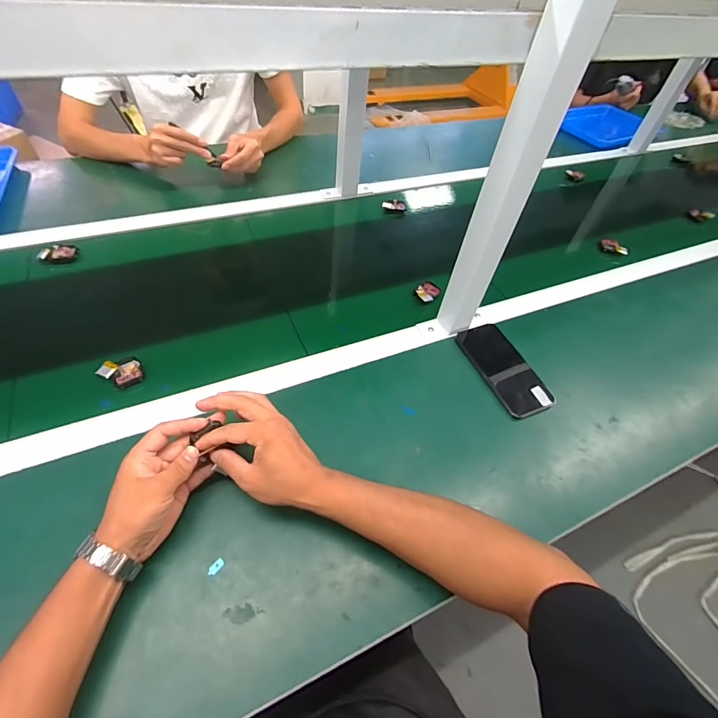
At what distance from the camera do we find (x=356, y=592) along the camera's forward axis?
15.96 inches

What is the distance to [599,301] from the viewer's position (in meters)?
0.667

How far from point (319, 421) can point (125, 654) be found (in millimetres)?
279

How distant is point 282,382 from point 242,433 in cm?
14.7

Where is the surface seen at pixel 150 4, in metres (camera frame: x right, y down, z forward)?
(-0.131, -0.224, 0.231)

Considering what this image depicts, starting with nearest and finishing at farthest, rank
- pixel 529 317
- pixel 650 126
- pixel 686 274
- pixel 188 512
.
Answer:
pixel 188 512, pixel 529 317, pixel 686 274, pixel 650 126

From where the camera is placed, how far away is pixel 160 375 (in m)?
0.531

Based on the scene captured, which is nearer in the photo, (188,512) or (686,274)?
(188,512)

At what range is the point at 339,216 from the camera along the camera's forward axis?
0.890m

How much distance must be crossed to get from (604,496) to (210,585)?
44.6 cm

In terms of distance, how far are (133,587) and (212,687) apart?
113 mm

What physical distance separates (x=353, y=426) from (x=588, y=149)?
42.12 inches

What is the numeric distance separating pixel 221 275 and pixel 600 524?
131.0cm

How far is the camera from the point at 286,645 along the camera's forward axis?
37.6 cm

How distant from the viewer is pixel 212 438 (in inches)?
15.66

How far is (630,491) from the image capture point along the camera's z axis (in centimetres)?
47.7

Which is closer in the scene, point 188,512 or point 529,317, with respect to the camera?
point 188,512

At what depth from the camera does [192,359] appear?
1.791 ft

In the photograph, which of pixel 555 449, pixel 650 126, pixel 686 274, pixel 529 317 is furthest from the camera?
pixel 650 126

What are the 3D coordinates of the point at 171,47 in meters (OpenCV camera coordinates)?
(-0.127, -0.213, 0.251)

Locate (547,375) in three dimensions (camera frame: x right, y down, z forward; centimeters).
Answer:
(28.4, 2.2, 59.1)

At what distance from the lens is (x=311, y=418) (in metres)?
0.508

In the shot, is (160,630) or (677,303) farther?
(677,303)
